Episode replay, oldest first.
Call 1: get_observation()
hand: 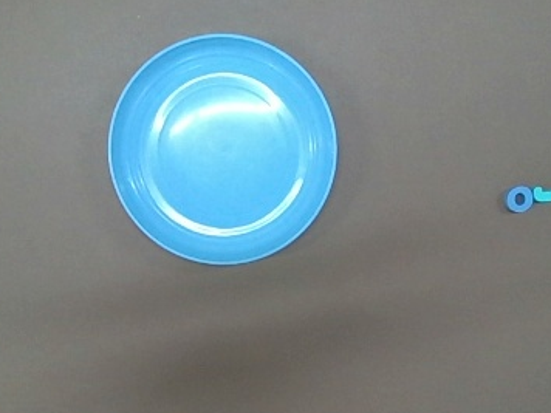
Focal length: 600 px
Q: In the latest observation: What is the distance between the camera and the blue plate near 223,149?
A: 54.0 centimetres.
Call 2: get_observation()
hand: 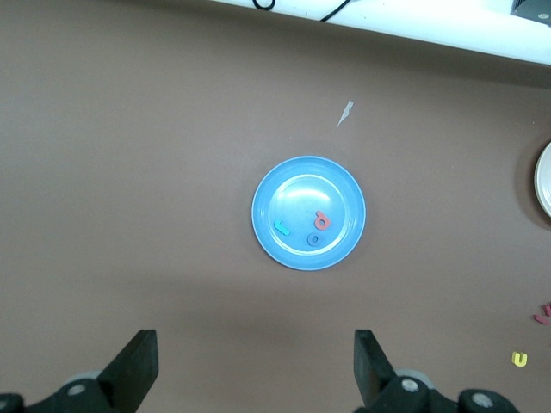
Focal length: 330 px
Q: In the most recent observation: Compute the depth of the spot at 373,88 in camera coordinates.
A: 60.7 centimetres.
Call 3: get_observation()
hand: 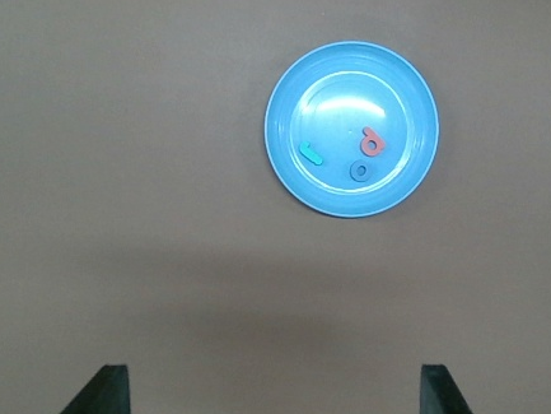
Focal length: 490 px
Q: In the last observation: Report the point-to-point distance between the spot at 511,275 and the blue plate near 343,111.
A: 29.0 centimetres.
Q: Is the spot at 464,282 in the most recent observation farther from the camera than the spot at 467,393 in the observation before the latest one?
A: Yes.
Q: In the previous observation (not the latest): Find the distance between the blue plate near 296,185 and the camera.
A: 59.3 centimetres.
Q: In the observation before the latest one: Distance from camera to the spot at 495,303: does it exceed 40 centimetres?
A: Yes.
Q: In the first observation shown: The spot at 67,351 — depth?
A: 55.1 centimetres.
